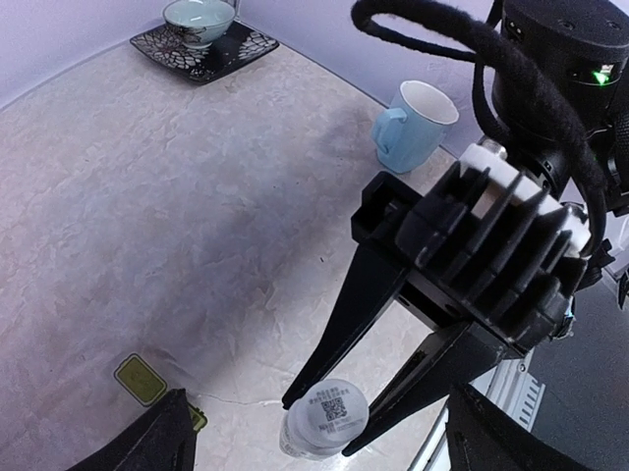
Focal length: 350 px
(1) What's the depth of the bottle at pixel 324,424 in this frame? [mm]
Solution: 110 millimeters.
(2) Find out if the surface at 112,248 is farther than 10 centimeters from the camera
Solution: Yes.
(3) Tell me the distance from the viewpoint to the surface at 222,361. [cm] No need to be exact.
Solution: 29 centimeters.
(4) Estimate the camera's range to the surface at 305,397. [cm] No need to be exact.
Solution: 12 centimeters.
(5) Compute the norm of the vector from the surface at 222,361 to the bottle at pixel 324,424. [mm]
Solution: 203 millimeters.
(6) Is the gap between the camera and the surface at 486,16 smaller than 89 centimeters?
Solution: Yes.
